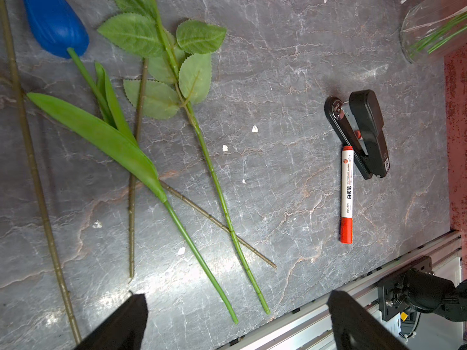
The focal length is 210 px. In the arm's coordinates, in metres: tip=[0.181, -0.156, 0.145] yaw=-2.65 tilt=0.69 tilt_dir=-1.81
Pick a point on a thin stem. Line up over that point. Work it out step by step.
Thin stem: pixel (169, 208)
Spot straight below the gripper: (173, 240)
Gap right in the picture ≈ -0.005 m
Gap up in the picture ≈ 0.031 m
Picture right, in the arm's axes = (cos(yaw), sin(yaw)) = (cos(-2.65), sin(-2.65)) = (-0.882, -0.472)
Picture up, in the arm's axes = (-sin(yaw), cos(yaw)) = (0.472, -0.882)
Move = gap right * picture right + gap up * picture up = -0.005 * (-0.882, -0.472) + 0.031 * (0.472, -0.882) = (0.019, -0.025) m
Target = tip + move = (0.181, -0.156) + (0.019, -0.025) = (0.200, -0.181) m
Distance to move = sqrt(0.019^2 + (-0.025)^2) = 0.031 m
Lined up already (within 0.02 m)? 0.031 >= 0.02, so no
